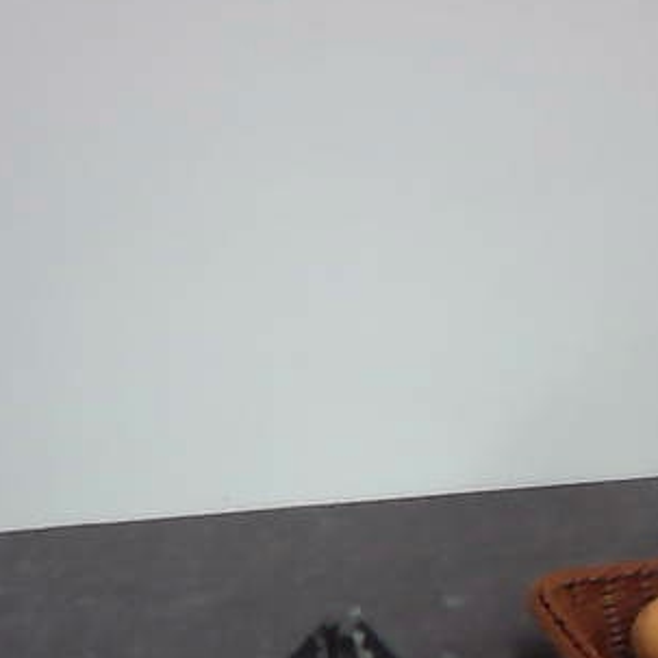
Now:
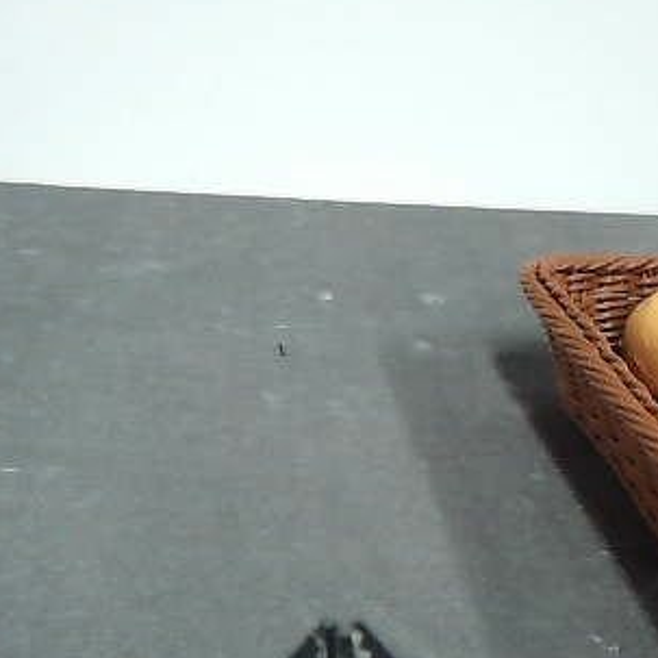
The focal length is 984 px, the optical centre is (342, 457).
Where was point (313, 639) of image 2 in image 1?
on the gripper
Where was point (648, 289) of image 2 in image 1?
[646, 594]
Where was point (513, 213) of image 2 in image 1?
[521, 493]
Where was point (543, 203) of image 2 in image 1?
[548, 478]
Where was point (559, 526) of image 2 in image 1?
out of view
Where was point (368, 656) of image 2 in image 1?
on the gripper
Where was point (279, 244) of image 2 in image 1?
[308, 559]
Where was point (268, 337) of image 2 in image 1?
out of view
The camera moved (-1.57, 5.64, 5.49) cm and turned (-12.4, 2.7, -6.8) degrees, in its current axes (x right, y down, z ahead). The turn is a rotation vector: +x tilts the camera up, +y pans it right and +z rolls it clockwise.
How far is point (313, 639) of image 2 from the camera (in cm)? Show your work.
Same point in image 1: it moves with the camera, so can't triangulate
Depth by eye ≈ 12.2 cm
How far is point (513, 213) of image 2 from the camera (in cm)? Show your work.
Same point in image 1: (521, 493)
Lens distortion: small
Corrected for the turn = (521, 493) rotated by (12.4, -2.7, 6.8) degrees = (483, 298)
Shift in y = 298 − 213 = 85 px
Pixels from centre = 298 − 457 = -159 px
Depth = (focal length × move down − pixels from centre × move ahead) / shift = (984 × 5.64 − (-159) × 5.49) / 85 = (5549.76 − (-872.91)) / 85 = 6422.67 / 85 = 75.6 cm
